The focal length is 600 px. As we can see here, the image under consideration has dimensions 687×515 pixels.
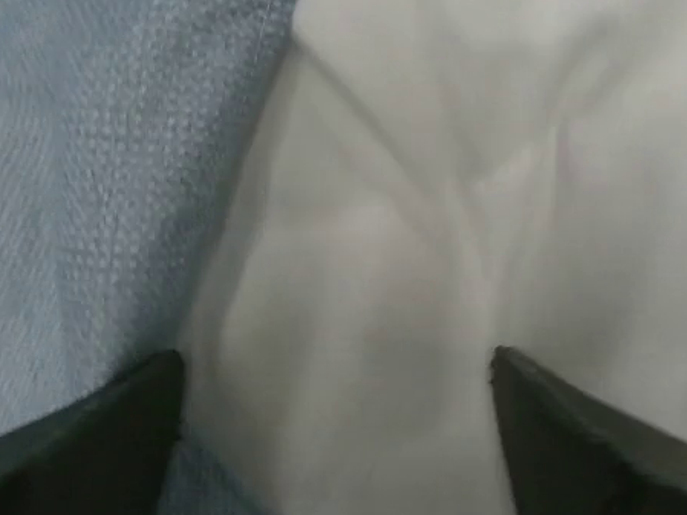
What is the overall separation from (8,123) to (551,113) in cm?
13.5

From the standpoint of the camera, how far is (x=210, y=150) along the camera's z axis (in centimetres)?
13.6

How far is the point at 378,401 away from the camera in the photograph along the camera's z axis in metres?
0.152

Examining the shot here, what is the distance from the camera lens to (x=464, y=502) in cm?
14.7

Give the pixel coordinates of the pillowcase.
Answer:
(57, 148)

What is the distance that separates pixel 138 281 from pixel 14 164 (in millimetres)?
53

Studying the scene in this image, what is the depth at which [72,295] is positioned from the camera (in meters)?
0.134

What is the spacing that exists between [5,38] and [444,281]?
131 millimetres

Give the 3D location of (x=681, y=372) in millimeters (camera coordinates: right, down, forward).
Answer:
(76, 26, 129)

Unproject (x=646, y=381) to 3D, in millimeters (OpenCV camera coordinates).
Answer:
(69, 28, 131)

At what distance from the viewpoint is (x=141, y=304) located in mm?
134

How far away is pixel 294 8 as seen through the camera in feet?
0.468

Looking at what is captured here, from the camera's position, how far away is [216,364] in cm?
14.9

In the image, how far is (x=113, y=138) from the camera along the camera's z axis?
0.435 ft

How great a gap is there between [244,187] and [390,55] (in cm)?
4.7
